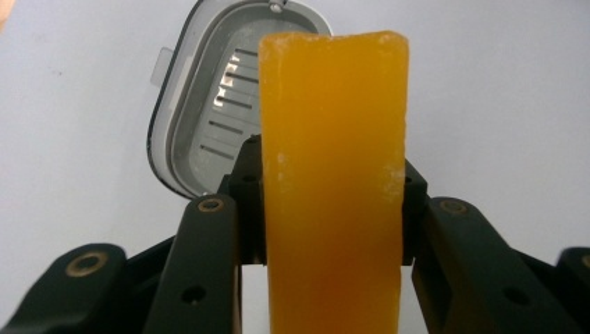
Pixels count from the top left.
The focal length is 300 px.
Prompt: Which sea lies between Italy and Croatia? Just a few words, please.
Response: The Adriatic Sea

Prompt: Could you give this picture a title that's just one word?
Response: Gripped

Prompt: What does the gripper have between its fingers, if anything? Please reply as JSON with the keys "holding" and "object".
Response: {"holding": true, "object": "orange rectangular block"}

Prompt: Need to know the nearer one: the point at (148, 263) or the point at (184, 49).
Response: The point at (148, 263).

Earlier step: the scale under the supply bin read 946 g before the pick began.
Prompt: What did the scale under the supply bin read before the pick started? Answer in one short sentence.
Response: The scale read 946 g before the pick began.

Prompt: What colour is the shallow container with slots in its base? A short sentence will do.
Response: The slotted container is grey.

